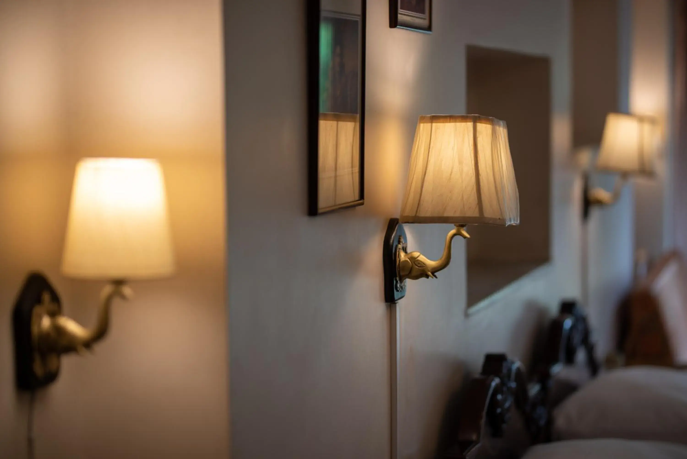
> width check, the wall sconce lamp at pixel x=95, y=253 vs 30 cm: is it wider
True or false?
false
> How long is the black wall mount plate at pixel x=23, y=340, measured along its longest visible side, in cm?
19
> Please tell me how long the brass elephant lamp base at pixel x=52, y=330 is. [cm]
22
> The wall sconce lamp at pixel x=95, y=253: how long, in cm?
41
